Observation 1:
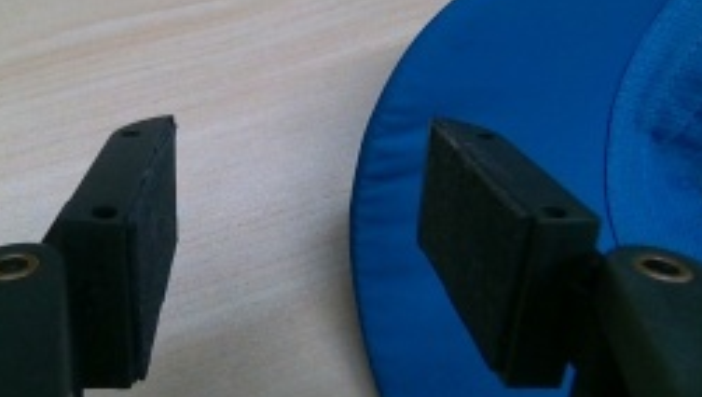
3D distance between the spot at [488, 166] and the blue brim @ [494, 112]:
50 mm.
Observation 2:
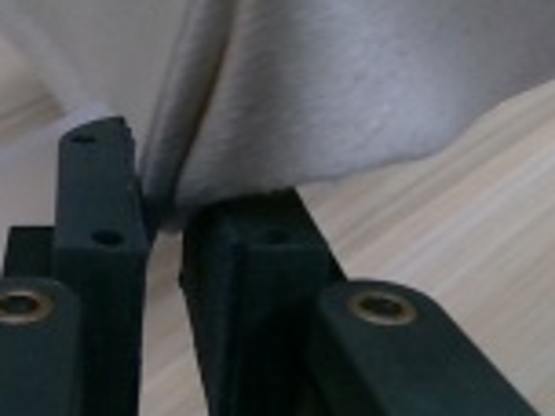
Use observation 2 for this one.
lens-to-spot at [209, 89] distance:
91 mm.
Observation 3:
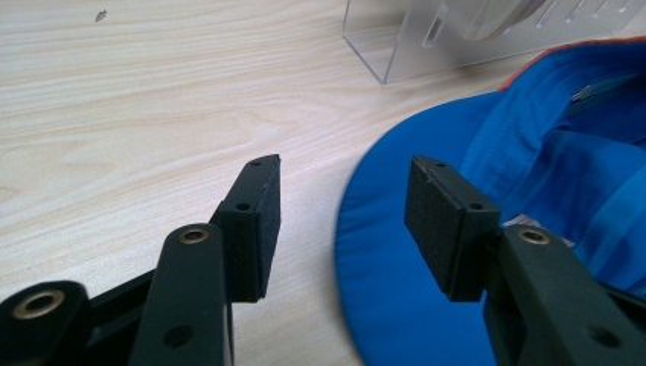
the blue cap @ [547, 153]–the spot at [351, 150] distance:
112 mm.
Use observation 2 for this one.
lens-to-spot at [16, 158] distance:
140 mm.
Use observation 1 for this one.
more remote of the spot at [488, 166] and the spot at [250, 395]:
The spot at [250, 395].
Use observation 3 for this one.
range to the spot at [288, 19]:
274 mm.
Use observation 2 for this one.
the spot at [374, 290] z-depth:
86 mm.
